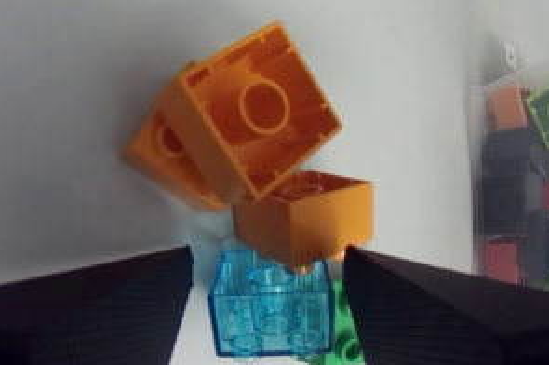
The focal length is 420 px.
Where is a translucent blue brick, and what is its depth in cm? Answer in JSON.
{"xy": [265, 321], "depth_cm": 11.4}
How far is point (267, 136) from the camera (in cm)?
9.9
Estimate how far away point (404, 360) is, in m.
0.076
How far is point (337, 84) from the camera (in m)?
0.170
